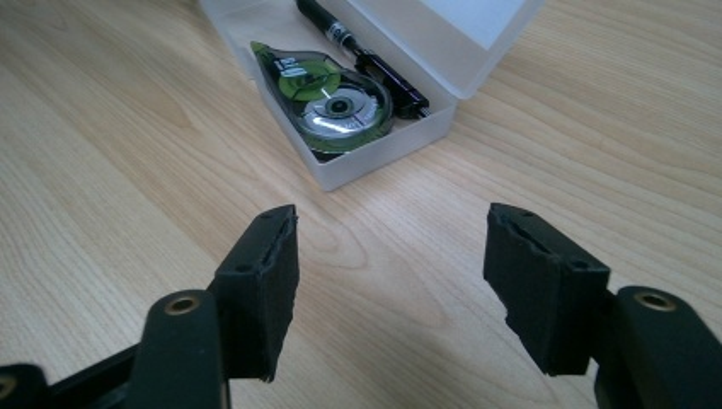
What depth would a depth sensor at the camera report for the black pen located at [361, 51]? In cm, please.
Answer: 20.4
quick q: the spot at pixel [234, 278] farther from cam than the spot at pixel [309, 348]?
Answer: no
Please compare the spot at pixel [615, 345] and the spot at pixel [361, 67] and say which is nearer to the camera.
Answer: spot at pixel [615, 345]
